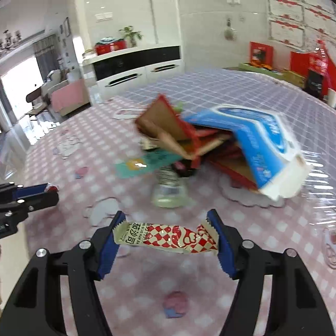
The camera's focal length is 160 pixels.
The distance from the camera to the red-and-white checked candy wrapper seen at (169, 236) comes out to 9.7 centimetres.
The distance from the camera to the spot at (169, 45) comes out to 114.6 centimetres.
The distance from the camera to the spot at (106, 121) comes out to 33.2 centimetres.
The distance from the camera to the spot at (204, 64) comes out to 120.8 centimetres.
